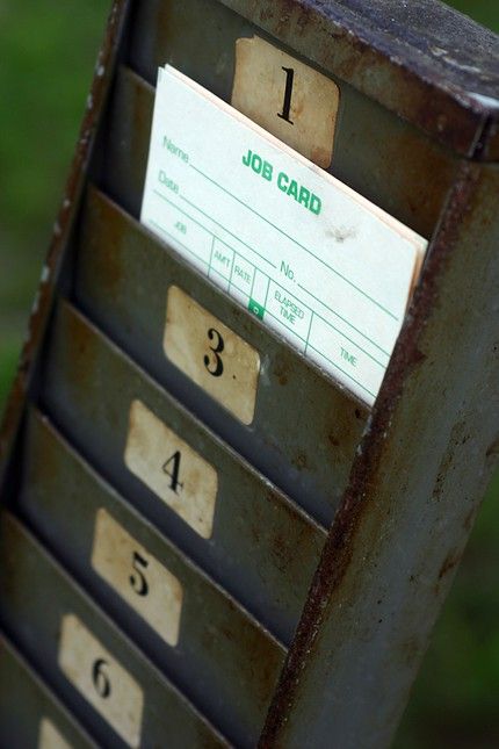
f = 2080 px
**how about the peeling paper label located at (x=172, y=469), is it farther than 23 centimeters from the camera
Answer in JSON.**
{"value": true}

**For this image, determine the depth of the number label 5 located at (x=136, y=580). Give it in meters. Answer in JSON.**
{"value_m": 0.602}

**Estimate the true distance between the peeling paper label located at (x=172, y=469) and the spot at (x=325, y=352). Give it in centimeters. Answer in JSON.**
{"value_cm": 7.9}

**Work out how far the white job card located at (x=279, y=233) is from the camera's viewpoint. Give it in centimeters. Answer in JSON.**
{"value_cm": 52.2}

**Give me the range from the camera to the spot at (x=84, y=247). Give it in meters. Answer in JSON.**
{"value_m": 0.598}

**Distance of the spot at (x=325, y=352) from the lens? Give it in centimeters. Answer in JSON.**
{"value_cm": 52.0}

